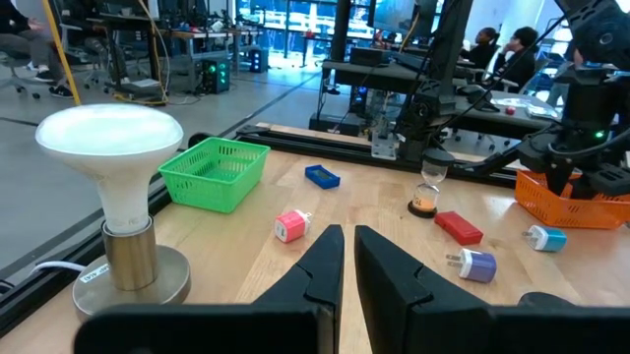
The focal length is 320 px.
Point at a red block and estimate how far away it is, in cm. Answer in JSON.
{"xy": [465, 232], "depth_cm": 43.5}
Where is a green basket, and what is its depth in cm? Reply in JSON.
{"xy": [220, 188], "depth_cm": 42.1}
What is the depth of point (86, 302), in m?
0.27
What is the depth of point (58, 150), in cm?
20.3
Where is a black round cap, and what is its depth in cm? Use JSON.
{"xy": [436, 156], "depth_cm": 46.1}
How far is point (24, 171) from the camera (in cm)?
210.8
